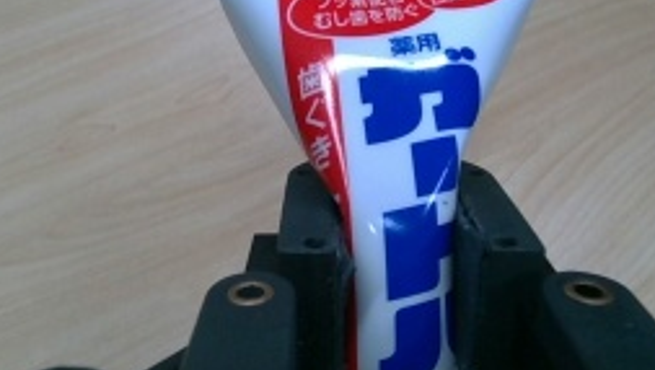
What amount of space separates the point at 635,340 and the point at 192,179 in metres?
0.26

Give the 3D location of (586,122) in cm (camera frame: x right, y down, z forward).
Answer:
(15.2, -3.7, 32.8)

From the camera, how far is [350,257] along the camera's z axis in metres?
0.09

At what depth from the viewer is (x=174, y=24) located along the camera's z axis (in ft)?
1.22

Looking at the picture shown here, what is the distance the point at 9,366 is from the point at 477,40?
0.24 metres

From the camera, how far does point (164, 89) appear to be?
338 millimetres

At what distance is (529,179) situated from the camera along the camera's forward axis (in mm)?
303

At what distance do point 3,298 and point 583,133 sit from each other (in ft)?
1.03

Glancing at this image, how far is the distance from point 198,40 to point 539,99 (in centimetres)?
21.9

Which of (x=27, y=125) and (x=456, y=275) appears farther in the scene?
(x=27, y=125)

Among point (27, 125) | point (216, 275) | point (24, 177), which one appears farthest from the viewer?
point (27, 125)

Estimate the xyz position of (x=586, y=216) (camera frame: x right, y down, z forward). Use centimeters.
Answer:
(13.4, 1.6, 29.0)

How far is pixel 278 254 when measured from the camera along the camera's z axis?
0.08 m

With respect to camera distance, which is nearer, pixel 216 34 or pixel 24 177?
pixel 24 177

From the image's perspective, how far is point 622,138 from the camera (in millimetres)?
323

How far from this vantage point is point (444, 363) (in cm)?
9.0

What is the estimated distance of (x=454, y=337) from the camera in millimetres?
90

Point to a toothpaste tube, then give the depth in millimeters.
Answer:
(387, 122), 86 millimeters
